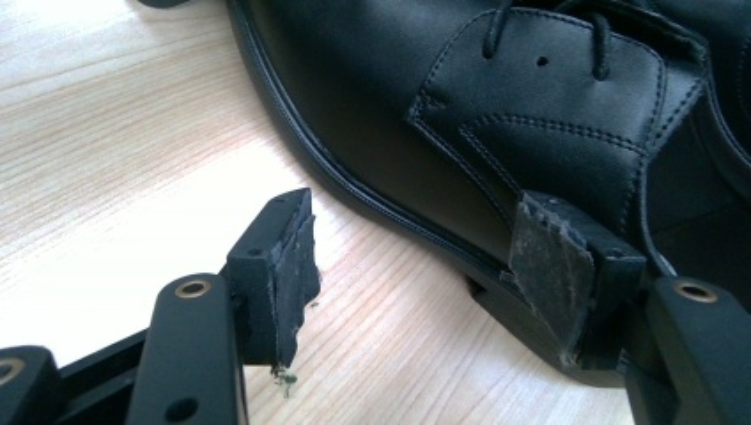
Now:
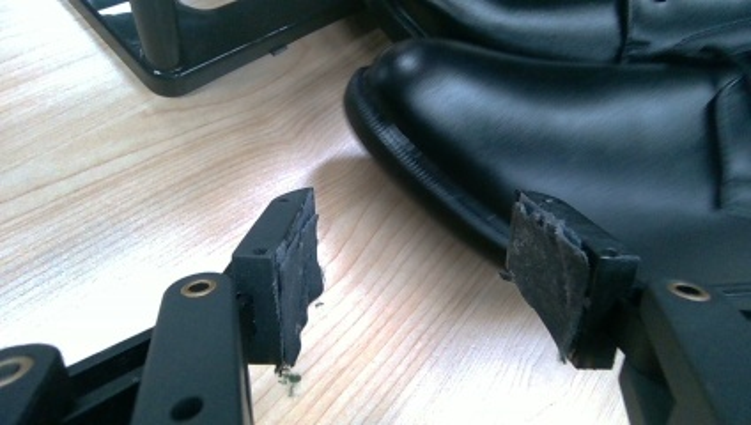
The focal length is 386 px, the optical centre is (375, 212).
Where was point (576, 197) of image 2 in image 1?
hidden
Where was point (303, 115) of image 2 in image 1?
hidden
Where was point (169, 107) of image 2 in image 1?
[157, 17]
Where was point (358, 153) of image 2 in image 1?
hidden
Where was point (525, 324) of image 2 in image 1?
hidden
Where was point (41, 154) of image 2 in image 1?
[26, 52]
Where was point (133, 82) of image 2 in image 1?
out of view
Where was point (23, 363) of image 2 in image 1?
on the gripper
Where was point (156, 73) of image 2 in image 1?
out of view
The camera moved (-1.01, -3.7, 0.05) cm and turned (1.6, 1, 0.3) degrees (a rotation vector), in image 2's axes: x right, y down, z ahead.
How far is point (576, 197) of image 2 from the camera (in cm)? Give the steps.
In image 1: hidden, so can't triangulate
Estimated depth ≈ 15.7 cm
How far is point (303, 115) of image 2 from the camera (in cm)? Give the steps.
In image 1: hidden, so can't triangulate
Estimated depth ≈ 20.4 cm
